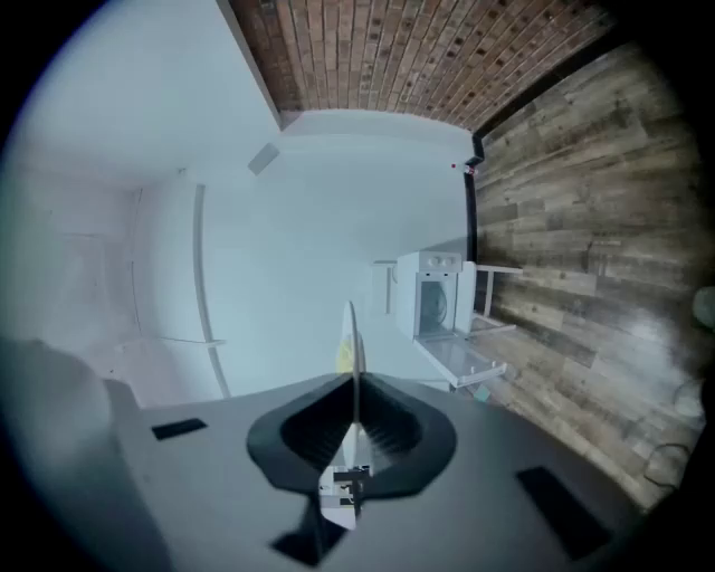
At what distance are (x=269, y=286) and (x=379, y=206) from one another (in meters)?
0.896

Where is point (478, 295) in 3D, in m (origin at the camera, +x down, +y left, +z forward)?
(0.075, -0.866, 1.067)

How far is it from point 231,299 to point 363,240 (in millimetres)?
1025

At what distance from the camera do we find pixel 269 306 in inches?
42.26

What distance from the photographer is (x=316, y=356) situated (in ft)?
3.762

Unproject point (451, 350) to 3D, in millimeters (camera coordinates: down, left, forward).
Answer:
(271, -387, 623)

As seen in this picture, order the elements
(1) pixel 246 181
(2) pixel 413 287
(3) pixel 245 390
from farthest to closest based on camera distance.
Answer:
(3) pixel 245 390, (1) pixel 246 181, (2) pixel 413 287

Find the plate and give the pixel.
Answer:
(352,341)

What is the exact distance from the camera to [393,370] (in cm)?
120.2

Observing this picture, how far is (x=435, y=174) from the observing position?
101.1 cm

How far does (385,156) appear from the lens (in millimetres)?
978

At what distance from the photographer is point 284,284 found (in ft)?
3.474

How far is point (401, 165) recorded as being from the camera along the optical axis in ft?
3.256

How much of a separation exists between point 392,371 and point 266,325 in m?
0.997

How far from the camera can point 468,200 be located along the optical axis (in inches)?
40.73

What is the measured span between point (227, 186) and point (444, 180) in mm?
1563

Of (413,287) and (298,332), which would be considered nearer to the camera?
(413,287)

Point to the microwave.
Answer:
(438, 295)

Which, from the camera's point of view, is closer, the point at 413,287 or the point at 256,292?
the point at 413,287
